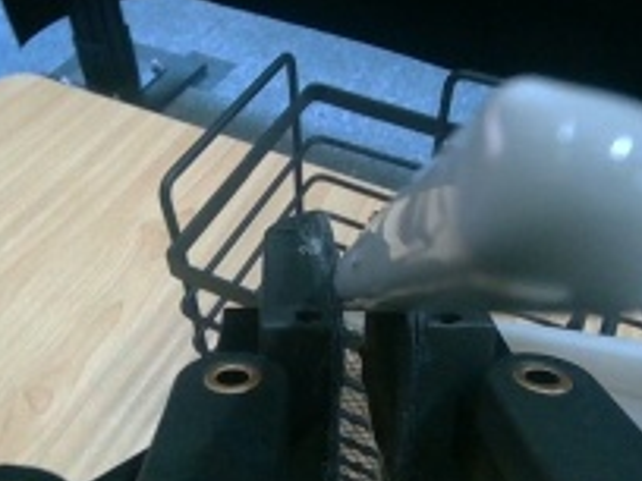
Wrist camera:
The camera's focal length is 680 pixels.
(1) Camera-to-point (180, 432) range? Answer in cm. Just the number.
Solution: 6.5
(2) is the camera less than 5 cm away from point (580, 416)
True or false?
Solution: false
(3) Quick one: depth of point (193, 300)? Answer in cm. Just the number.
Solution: 18.2
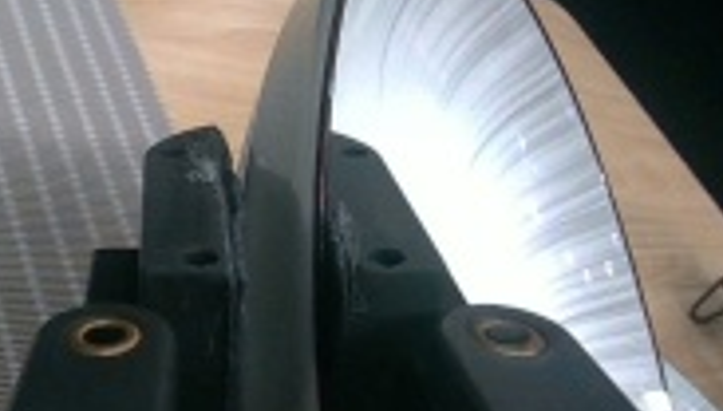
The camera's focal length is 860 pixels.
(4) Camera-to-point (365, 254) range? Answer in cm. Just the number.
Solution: 8.7
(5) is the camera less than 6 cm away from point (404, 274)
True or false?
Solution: false
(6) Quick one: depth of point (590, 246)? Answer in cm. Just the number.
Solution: 23.1
